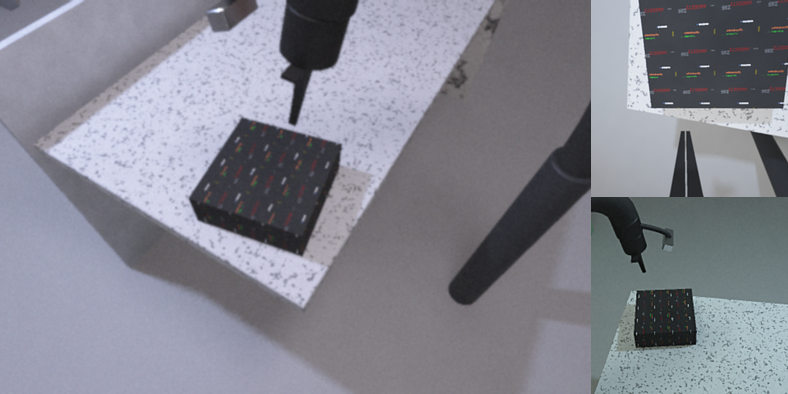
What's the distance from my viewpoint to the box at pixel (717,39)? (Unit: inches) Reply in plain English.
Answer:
I'd say 9.7 inches.
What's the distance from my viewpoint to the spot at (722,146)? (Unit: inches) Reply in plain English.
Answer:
I'd say 43.1 inches.
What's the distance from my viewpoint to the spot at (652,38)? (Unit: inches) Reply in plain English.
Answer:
I'd say 10.0 inches.
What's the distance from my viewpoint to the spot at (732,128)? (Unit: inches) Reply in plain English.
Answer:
I'd say 41.2 inches.
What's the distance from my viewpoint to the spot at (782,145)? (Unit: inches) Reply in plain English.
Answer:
I'd say 41.3 inches.
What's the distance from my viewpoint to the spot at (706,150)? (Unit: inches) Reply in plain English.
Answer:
I'd say 43.9 inches.
